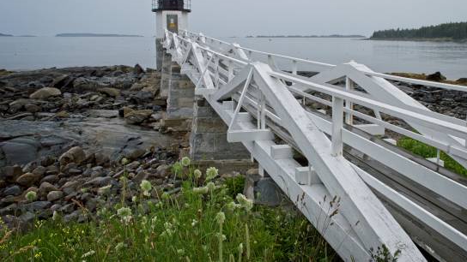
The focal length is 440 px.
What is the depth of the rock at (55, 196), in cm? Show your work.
Opposite edges: (46, 198), (62, 192)
Real span: about 34.0 cm
Span in the image = sqrt((62 - 46)^2 + (198 - 192)^2) = 17 px
Distance = focal length * real span / span in the image = 440 * 34.0 / 17 = 880.0 cm
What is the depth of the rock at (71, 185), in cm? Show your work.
Opposite edges: (61, 186), (79, 183)
Real span: about 38.8 cm
Span in the image = sqrt((79 - 61)^2 + (186 - 183)^2) = 18 px
Distance = focal length * real span / span in the image = 440 * 38.8 / 18 = 948.4 cm
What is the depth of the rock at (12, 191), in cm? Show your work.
Opposite edges: (3, 191), (21, 190)
Real span: about 39.3 cm
Span in the image = sqrt((21 - 3)^2 + (191 - 190)^2) = 18 px
Distance = focal length * real span / span in the image = 440 * 39.3 / 18 = 960.7 cm
